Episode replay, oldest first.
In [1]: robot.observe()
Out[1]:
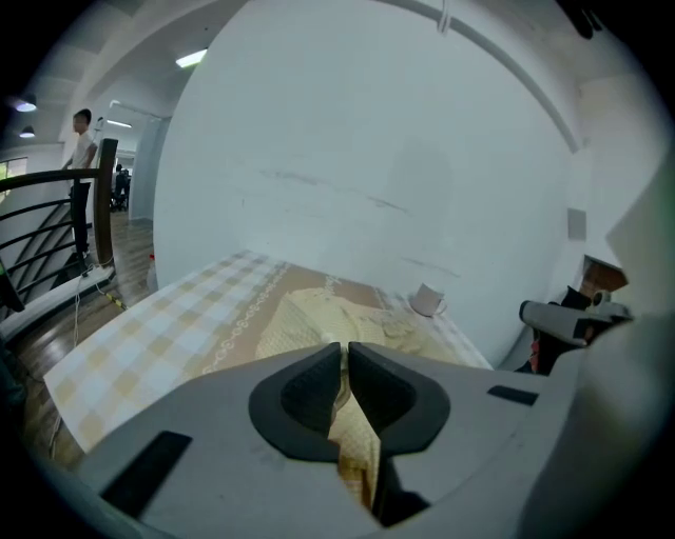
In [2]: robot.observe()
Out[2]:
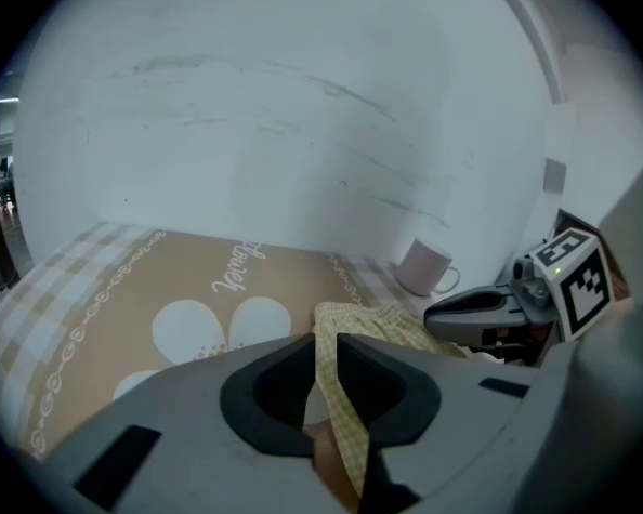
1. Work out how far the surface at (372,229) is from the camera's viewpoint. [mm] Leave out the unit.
331
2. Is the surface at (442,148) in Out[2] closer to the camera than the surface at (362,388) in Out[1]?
no
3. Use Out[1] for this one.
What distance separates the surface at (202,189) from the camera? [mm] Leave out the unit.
452
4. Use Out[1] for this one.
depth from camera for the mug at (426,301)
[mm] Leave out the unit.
459
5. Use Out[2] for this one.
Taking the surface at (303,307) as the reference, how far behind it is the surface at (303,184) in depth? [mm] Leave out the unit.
68
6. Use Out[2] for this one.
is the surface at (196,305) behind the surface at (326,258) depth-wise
no
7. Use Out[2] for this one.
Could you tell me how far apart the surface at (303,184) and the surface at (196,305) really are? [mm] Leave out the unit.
226
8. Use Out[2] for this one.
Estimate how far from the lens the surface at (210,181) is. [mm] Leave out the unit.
214
